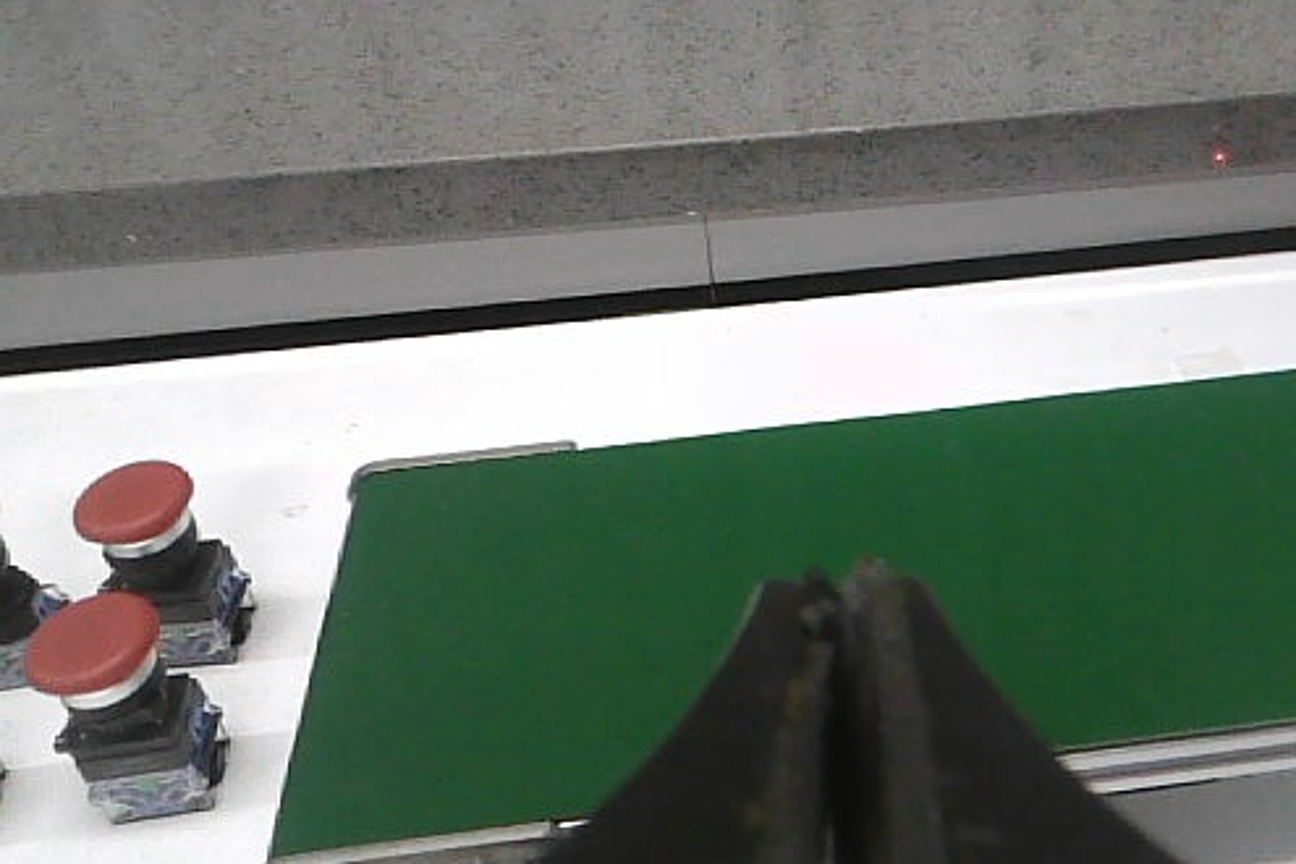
Width-wise, the red button at pixel (140, 498) comes in at 37 mm.
The distance from the camera to the red button at pixel (140, 498) is 443 mm.
